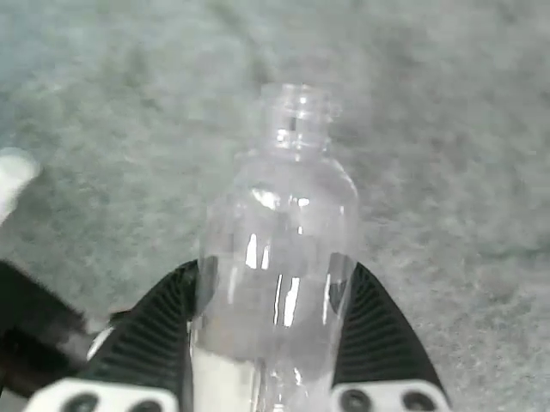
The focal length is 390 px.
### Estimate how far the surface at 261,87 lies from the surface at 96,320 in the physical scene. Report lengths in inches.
6.6 in

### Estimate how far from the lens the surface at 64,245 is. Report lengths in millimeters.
203 mm

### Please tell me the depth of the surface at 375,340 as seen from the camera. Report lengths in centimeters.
9.4 cm

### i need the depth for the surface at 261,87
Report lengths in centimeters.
15.8 cm

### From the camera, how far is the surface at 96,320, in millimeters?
230 mm

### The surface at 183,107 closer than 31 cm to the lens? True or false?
true

